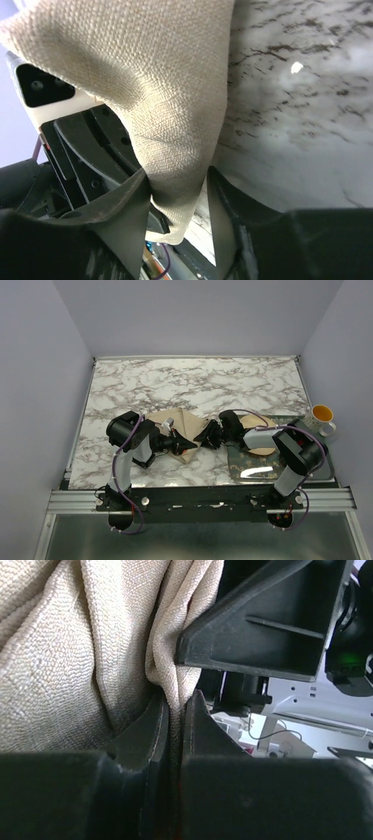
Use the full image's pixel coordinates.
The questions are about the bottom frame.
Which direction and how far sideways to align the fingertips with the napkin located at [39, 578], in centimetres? left by 3.0
